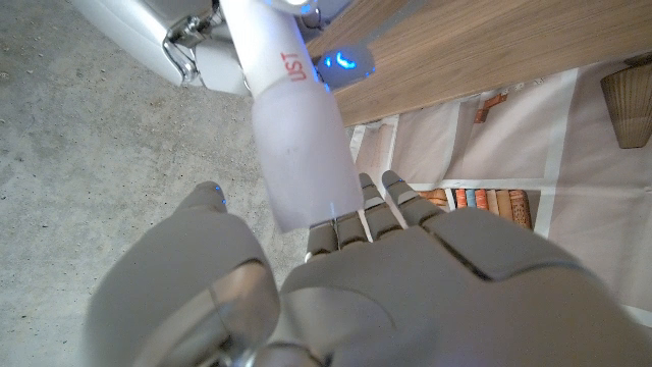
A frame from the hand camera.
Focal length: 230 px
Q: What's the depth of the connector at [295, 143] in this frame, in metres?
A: 0.075
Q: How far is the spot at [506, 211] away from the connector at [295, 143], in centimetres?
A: 49.2
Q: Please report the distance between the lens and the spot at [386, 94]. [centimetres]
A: 60.2
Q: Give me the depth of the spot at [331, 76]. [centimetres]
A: 9.8
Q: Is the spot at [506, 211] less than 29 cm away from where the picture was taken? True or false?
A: False
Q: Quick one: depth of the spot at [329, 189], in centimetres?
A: 7.3
